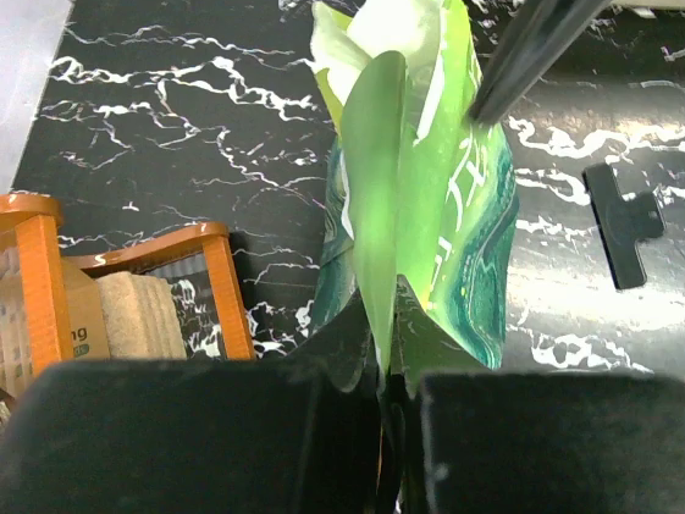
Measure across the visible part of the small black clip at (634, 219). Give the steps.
Real size ≈ 4.6 cm
Opposite edges: (600, 230), (660, 212)
Apparent size = √((660 − 600)² + (230 − 212)²) = 63 px
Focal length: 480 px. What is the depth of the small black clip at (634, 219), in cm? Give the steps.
Depth = focal length × real size ÷ apparent size = 480 × 4.6 ÷ 63 = 35.0 cm
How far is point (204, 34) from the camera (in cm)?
46.3
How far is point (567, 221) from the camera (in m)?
0.383
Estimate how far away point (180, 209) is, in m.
0.428
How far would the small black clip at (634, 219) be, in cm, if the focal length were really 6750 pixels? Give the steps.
Depth = focal length × real size ÷ apparent size = 6750 × 4.6 ÷ 63 = 492.9 cm
